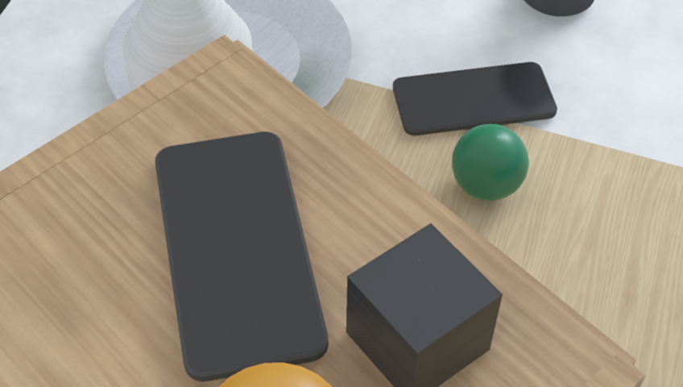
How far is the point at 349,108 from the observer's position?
101.3 cm

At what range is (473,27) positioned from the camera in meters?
1.083

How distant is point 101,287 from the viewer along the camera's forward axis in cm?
53.7

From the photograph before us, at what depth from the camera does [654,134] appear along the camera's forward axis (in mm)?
997

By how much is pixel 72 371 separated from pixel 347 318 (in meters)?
0.132

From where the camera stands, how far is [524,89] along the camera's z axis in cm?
101.8

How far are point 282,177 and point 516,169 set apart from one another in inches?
14.88

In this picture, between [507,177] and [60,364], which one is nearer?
[60,364]

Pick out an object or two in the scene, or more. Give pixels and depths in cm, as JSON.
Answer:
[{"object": "phone", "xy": [473, 98], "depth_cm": 101.0}]

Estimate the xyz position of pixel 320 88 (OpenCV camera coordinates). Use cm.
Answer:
(-1.9, -9.9, 100.9)

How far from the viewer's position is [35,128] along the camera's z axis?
0.996 meters

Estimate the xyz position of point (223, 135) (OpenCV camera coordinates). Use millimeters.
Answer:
(-66, -33, 600)

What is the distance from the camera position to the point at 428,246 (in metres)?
0.494

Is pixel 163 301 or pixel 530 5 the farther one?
pixel 530 5

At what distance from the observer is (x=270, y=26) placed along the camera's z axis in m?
1.075

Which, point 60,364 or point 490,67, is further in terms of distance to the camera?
point 490,67

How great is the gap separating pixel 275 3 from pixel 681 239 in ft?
1.501

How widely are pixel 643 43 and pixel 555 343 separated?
2.054 feet
